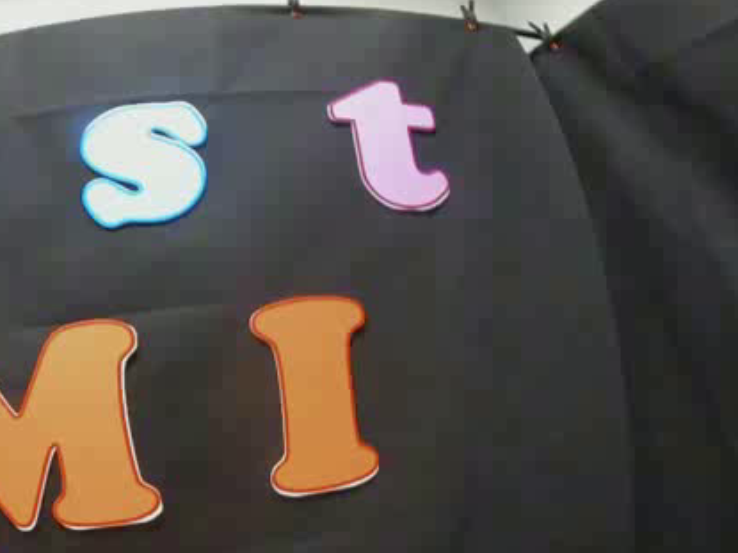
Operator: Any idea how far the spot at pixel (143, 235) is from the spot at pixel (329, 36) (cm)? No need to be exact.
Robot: Somewhere around 56 centimeters.
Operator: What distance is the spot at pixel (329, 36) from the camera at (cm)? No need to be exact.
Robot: I'd say 99 centimeters.
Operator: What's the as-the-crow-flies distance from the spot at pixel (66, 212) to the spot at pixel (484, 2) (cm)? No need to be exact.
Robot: My estimate is 134 centimeters.
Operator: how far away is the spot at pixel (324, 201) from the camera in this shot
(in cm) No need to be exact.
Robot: 85 centimeters, roughly.
